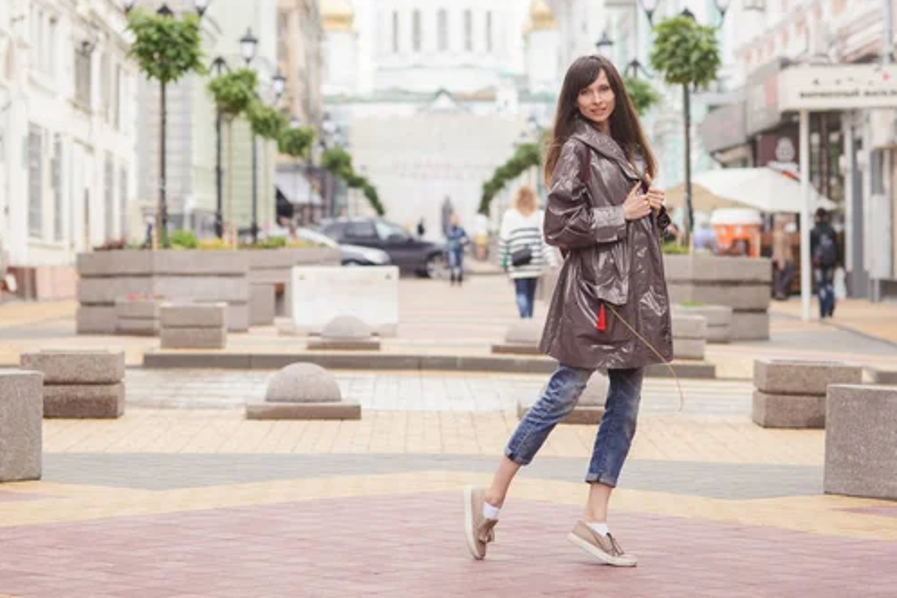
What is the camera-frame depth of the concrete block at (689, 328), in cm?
1971.9
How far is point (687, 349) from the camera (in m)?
19.67
